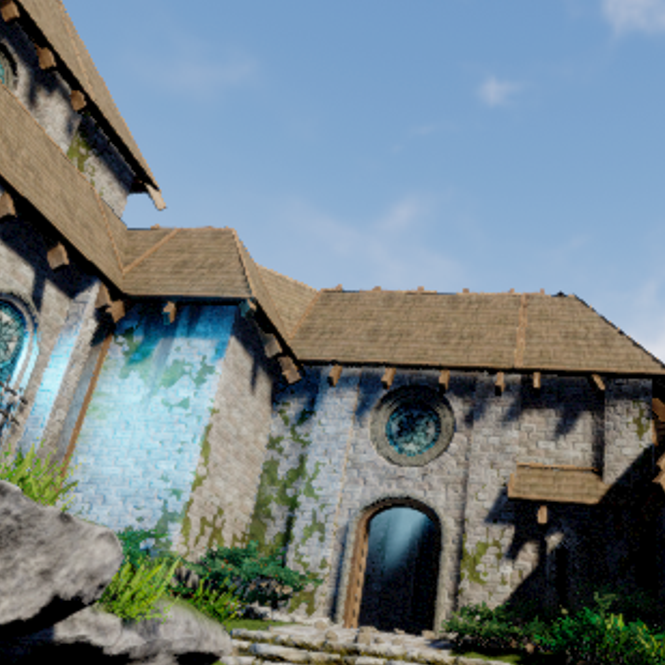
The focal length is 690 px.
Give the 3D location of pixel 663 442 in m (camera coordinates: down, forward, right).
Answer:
(2.50, 14.73, 7.53)

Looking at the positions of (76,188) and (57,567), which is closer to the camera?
(57,567)

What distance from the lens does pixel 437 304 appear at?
18671 millimetres

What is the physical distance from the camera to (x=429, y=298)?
19107mm

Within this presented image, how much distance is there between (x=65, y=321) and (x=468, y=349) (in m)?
8.83

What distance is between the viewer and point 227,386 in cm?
1473

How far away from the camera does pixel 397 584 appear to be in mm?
19702

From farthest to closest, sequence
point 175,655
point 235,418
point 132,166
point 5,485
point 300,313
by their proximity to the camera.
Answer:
point 132,166, point 300,313, point 235,418, point 175,655, point 5,485

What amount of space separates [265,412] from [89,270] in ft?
16.4

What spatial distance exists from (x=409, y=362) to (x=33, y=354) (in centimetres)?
783

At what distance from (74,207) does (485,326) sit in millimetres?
9834

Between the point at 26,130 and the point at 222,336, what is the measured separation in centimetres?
577

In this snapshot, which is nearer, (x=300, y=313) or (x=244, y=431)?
(x=244, y=431)

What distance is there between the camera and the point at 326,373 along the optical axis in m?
17.1

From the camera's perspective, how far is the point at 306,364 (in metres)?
17.3

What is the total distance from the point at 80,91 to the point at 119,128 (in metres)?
2.34

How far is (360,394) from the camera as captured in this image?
655 inches

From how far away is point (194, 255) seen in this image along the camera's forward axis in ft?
55.9

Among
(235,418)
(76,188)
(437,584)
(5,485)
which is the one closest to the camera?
(5,485)

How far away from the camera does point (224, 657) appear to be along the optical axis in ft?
34.0

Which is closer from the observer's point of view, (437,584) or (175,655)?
(175,655)

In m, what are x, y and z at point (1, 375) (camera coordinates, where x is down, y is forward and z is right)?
(0.81, 13.15, -5.85)

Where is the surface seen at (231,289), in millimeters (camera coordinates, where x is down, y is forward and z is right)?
(-884, 15034, -2053)
